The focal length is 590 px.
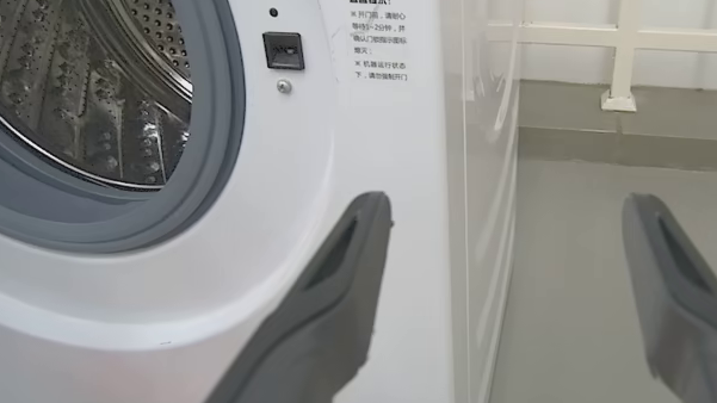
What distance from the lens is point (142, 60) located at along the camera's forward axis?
0.849 m

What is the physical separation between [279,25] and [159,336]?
0.286m

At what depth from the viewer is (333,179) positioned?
0.370 m

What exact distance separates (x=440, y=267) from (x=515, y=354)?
0.423 metres

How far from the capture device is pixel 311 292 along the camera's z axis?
0.284 feet

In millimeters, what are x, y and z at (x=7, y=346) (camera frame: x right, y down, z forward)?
(-293, 122, 573)

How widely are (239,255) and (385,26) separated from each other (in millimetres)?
219

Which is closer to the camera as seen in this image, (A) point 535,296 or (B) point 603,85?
(A) point 535,296

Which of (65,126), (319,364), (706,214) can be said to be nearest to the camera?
(319,364)

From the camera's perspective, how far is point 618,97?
3.799 feet

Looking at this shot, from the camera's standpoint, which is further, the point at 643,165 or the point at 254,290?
the point at 643,165

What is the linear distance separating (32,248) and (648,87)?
1.212 m

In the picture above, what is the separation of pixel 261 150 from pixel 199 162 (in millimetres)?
44

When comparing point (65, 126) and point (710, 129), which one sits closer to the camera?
point (65, 126)

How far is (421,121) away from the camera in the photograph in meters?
0.327

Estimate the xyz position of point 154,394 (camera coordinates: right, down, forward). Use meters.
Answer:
(-0.166, 0.160, 0.544)

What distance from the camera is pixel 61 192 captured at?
1.793 feet

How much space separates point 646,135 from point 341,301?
1.149 meters

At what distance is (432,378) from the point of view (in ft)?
1.421

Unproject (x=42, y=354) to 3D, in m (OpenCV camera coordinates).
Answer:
(-0.261, 0.128, 0.563)

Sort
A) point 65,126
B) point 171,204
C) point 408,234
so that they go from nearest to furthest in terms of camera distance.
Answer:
point 408,234 → point 171,204 → point 65,126

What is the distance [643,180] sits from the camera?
1.050 metres

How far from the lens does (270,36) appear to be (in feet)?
1.149
